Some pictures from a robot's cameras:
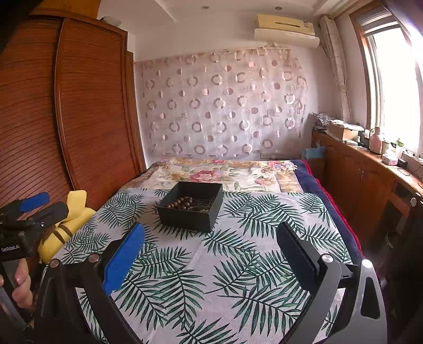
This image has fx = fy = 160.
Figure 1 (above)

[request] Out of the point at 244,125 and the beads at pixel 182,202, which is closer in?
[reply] beads at pixel 182,202
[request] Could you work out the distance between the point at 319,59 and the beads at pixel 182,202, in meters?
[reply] 2.50
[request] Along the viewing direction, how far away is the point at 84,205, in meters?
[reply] 0.59
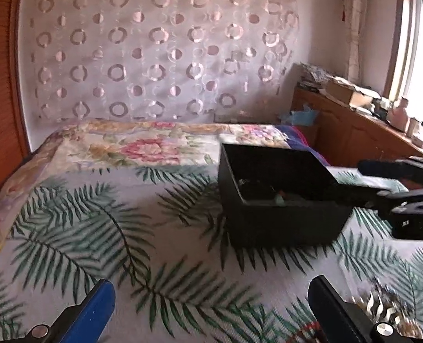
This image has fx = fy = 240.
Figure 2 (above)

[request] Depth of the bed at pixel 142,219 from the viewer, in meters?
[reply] 0.25
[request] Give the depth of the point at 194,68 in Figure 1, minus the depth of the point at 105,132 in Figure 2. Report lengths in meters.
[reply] 0.60
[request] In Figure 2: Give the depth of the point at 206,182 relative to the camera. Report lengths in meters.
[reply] 0.33
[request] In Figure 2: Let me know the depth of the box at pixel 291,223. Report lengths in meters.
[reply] 0.21
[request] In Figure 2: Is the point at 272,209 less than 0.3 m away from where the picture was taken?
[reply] Yes.
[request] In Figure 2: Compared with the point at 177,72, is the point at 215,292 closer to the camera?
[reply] Yes.
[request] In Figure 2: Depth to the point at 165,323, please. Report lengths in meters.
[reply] 0.15
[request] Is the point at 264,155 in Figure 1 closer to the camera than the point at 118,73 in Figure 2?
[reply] No.
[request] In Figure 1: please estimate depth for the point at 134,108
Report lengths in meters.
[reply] 2.02
